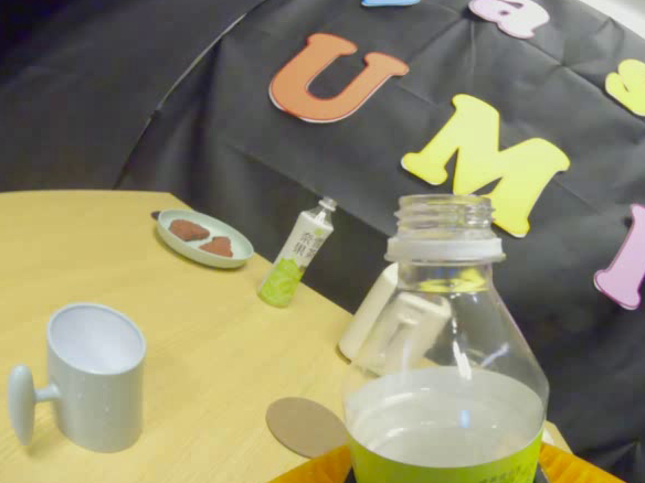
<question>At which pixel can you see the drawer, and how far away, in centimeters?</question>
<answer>I don't see any drawer in this image.</answer>
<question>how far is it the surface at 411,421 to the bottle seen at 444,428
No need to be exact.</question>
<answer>1 cm</answer>
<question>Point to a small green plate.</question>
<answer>204,238</answer>
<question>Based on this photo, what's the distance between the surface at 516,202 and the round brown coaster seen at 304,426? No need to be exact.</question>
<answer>70 cm</answer>
